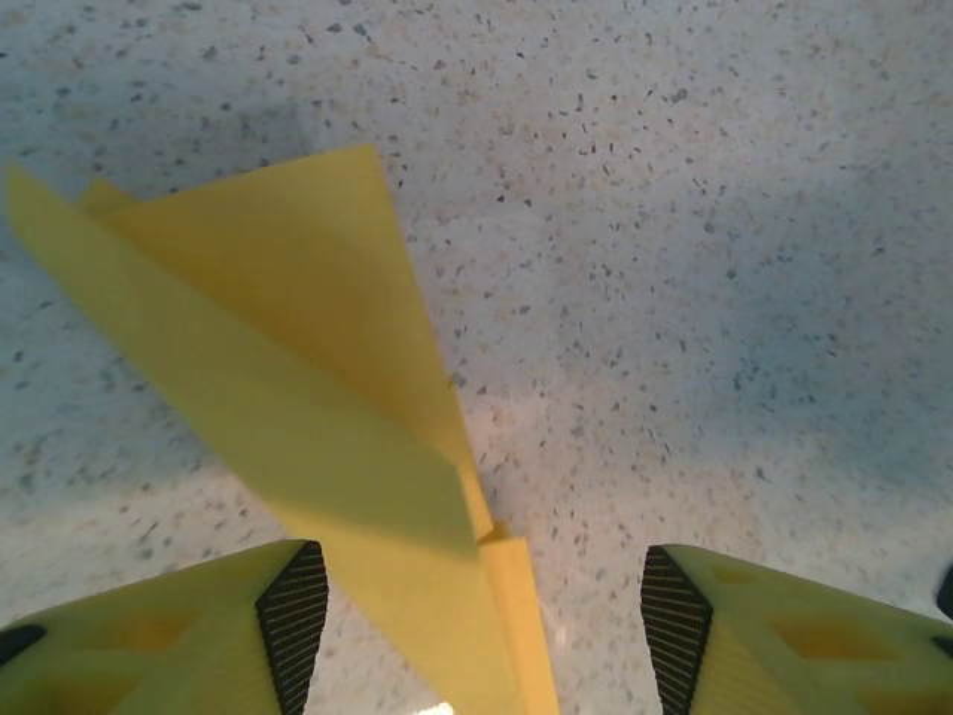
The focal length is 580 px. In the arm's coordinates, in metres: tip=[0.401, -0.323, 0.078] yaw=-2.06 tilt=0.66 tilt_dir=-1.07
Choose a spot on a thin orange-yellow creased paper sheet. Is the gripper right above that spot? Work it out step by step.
Thin orange-yellow creased paper sheet: at (259, 294)
Going straight down, the gripper lands at: (391, 502)
Gap right in the picture: about -0.034 m
Gap up in the picture: about 0.051 m
Picture right, in the arm's axes = (cos(yaw), sin(yaw)) = (cos(-2.06), sin(-2.06)) = (-0.470, -0.883)
Picture up, in the arm's axes = (-sin(yaw), cos(yaw)) = (0.883, -0.470)
Move = gap right * picture right + gap up * picture up = -0.034 * (-0.470, -0.883) + 0.051 * (0.883, -0.470) = (0.061, 0.006) m
Goal = tip + move = (0.401, -0.323) + (0.061, 0.006) = (0.462, -0.317) m
Length of the move = sqrt(0.061^2 + 0.006^2) = 0.061 m
Lined up (within 0.02 m)? 0.061 >= 0.02, so no
